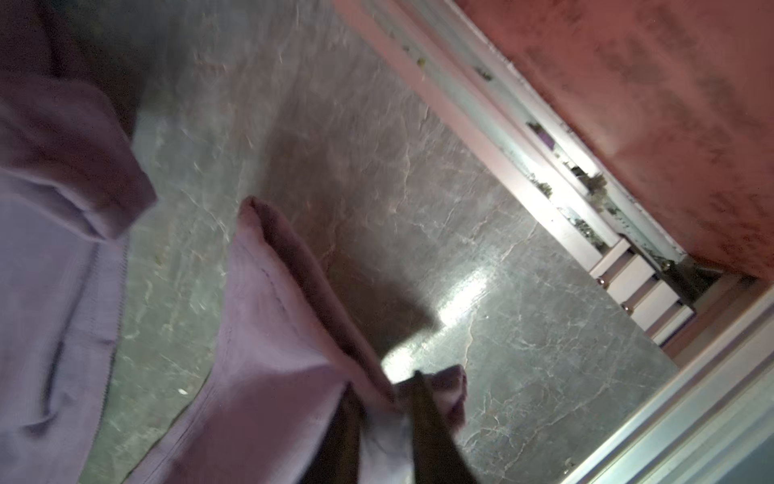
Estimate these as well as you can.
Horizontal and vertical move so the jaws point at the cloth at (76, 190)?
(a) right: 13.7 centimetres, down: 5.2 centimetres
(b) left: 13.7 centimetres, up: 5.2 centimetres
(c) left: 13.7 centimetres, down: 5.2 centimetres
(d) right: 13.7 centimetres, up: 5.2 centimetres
b
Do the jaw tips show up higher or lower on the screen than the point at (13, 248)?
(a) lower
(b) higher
a
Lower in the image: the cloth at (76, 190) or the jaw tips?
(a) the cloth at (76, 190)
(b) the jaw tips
b
